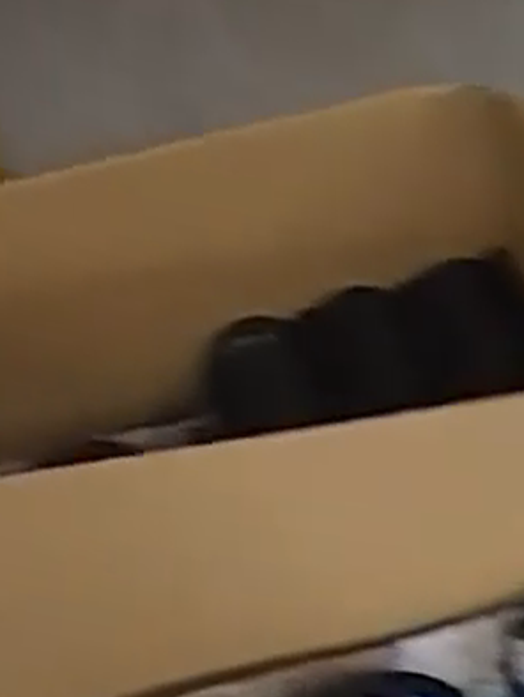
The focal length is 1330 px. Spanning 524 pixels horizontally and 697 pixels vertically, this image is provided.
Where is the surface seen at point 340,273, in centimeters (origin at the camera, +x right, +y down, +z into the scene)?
(7.4, -7.0, 123.9)

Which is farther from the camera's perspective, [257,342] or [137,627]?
[257,342]

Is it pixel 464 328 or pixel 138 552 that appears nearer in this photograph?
pixel 138 552

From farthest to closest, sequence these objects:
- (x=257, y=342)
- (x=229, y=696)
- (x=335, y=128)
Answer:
(x=257, y=342)
(x=335, y=128)
(x=229, y=696)

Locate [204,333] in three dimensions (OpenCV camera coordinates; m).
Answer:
(-0.054, -0.014, 1.280)

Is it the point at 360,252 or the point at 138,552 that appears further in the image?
the point at 360,252

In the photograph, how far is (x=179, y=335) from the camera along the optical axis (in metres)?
1.281

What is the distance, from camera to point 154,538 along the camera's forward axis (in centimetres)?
85.6

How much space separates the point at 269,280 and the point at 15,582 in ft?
1.566

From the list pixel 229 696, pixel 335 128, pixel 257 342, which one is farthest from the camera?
pixel 257 342

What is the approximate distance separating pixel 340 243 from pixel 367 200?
5.4cm

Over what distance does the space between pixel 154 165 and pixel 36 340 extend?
8.45 inches

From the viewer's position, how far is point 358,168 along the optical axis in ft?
3.796

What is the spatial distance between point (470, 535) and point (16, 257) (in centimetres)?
54.5

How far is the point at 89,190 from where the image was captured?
119.9 cm

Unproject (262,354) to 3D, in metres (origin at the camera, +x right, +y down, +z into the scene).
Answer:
(0.001, 0.006, 1.291)

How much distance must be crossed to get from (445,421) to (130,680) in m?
0.262

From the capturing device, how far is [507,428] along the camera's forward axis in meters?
0.858

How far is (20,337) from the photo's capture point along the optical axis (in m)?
1.268

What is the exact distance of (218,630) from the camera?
2.835ft

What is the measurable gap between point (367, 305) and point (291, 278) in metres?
0.079

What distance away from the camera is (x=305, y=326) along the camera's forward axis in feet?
4.172

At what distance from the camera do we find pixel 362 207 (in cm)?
118.5
